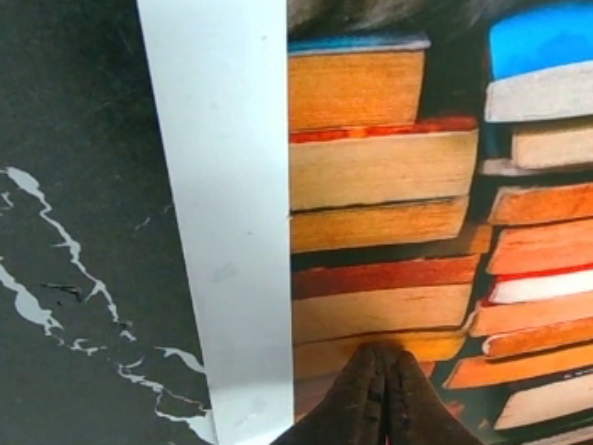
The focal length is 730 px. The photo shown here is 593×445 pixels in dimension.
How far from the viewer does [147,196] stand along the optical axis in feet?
0.352

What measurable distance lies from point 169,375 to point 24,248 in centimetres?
4.1

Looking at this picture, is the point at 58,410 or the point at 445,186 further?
the point at 58,410

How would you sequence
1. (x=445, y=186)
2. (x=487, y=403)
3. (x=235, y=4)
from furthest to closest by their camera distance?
(x=487, y=403) > (x=445, y=186) > (x=235, y=4)

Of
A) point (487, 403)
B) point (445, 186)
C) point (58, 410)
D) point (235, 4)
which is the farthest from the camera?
point (487, 403)

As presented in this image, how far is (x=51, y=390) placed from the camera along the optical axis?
0.452 ft

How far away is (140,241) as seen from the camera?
0.114 metres

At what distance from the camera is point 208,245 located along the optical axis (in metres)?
0.115

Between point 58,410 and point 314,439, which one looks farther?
point 58,410

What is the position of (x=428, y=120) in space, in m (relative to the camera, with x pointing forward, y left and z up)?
(0.102, -0.019, 0.014)

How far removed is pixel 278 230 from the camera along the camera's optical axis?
0.115 m

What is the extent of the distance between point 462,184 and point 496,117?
0.013 meters

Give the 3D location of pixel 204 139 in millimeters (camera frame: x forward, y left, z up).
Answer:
(101, 12, 11)

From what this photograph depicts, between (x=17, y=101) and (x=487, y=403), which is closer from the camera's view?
(x=17, y=101)

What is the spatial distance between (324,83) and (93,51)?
0.028 metres

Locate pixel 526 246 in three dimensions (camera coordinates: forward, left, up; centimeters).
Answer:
(12.6, -4.1, -0.4)

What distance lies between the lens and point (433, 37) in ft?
0.305

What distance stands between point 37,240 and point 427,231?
2.33 inches

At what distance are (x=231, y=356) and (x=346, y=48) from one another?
6.8cm

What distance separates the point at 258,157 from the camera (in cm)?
10.4

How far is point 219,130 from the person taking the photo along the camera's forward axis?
100 mm

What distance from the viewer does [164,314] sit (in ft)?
0.417

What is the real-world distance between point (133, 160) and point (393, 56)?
37 mm
